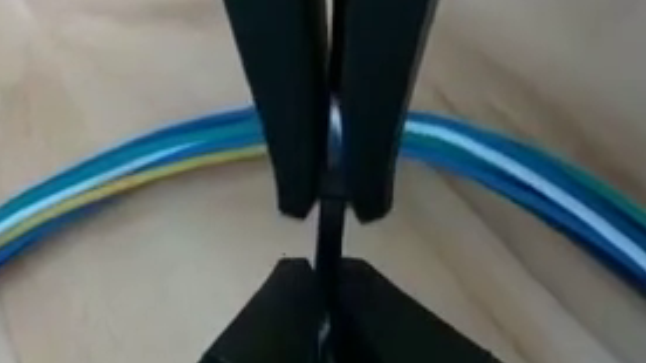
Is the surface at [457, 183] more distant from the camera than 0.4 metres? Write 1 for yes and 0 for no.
0
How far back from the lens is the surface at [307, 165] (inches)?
Around 4.2 inches
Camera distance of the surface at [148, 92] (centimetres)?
Around 19.6 centimetres
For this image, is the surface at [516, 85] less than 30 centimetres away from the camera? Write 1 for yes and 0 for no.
1
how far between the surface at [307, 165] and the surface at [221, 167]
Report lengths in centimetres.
Around 7.9 centimetres
